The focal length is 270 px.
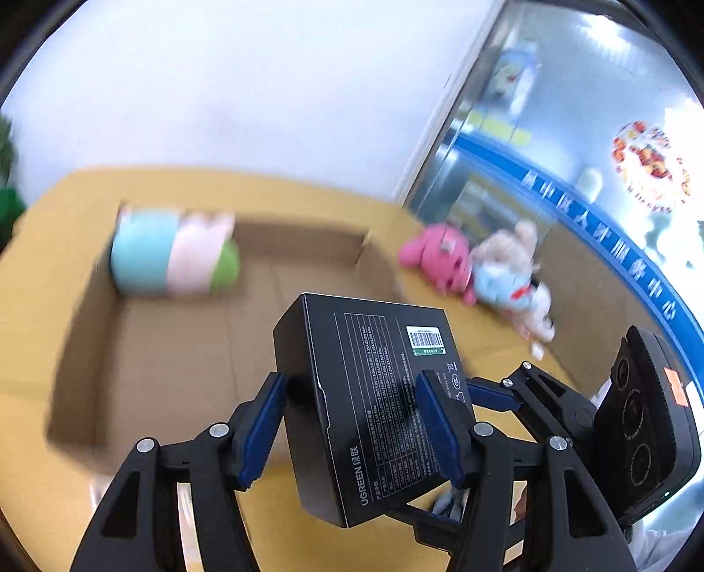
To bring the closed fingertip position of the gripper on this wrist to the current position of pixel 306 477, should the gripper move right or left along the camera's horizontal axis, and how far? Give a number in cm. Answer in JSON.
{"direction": "left", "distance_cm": 2.2}

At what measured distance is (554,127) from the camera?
58.4 cm

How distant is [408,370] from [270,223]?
0.367m

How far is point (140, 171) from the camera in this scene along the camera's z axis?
0.563m

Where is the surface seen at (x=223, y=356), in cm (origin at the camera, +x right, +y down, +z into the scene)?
(-15.6, 6.3, 29.6)

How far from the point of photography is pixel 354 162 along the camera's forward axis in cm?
93.8

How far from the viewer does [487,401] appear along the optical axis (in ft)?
0.552

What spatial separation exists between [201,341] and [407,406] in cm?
27.4

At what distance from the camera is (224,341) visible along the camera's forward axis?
31.2 cm

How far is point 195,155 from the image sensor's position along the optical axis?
0.672m

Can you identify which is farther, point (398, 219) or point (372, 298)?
point (398, 219)

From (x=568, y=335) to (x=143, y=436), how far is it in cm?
97.7

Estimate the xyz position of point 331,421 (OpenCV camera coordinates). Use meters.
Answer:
(-0.009, 0.048, 0.103)

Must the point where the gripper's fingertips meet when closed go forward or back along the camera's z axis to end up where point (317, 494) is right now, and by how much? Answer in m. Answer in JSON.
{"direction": "back", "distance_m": 0.033}

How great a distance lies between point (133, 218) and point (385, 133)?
0.927m

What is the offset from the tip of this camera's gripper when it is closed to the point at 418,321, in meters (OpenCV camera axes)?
(0.039, -0.024, 0.026)

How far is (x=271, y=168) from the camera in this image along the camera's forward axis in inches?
32.60

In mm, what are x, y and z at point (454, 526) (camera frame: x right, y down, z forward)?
(50, 111, 93)

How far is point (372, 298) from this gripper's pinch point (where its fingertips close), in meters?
0.366

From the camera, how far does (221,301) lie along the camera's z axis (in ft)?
1.160

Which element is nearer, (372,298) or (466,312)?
(372,298)

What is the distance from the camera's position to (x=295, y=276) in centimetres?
45.8

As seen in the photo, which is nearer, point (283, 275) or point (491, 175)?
point (283, 275)

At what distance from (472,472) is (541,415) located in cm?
13.4

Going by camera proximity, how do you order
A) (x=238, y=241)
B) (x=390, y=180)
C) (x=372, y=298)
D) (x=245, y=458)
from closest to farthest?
(x=245, y=458) → (x=238, y=241) → (x=372, y=298) → (x=390, y=180)

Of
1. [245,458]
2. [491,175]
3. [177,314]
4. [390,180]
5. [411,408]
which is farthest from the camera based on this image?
[390,180]

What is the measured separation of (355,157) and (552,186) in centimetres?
71.9
